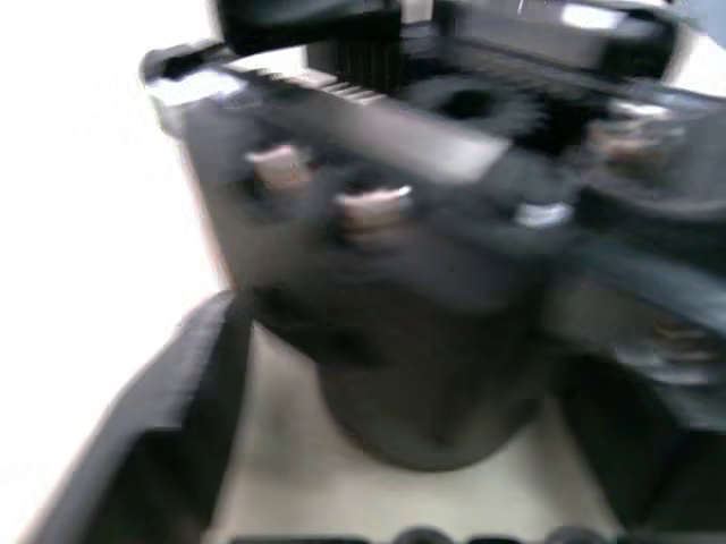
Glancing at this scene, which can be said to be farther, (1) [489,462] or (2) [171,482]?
(1) [489,462]

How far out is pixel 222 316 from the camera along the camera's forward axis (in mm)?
76

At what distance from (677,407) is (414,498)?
0.048m

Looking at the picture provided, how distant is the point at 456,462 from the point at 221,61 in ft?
0.274

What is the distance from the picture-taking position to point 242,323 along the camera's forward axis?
8.1cm

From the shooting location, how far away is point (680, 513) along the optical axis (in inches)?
2.55

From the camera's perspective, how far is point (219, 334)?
0.073m

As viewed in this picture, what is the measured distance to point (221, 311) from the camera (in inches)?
3.06

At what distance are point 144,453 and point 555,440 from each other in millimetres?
76

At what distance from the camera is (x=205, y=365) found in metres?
0.068

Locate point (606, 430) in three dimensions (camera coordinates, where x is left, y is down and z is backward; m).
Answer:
(-0.041, 0.027, -0.072)

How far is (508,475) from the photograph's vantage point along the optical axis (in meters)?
0.087

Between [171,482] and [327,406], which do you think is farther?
[327,406]

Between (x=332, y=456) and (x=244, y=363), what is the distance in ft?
0.086

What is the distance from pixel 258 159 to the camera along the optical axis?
0.197ft

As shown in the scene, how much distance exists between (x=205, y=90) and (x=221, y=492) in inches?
2.56

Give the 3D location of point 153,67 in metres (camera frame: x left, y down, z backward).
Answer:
(0.033, -0.032, -0.070)

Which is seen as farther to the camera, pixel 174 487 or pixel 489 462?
pixel 489 462

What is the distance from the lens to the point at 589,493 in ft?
0.271

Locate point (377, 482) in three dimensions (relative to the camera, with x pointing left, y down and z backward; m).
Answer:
(-0.003, 0.041, -0.084)
